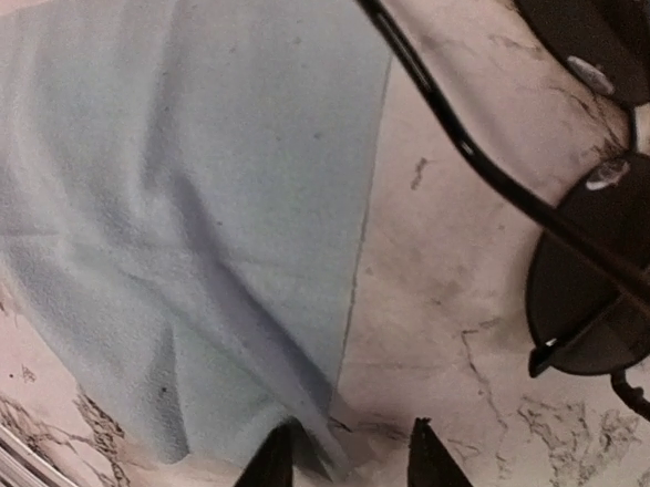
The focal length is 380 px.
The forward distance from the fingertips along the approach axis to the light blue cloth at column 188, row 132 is 2.3 centimeters.
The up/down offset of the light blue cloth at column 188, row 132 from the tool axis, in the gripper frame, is 7.7 centimeters up.
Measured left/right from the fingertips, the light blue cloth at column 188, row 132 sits 3.7 centimeters left.
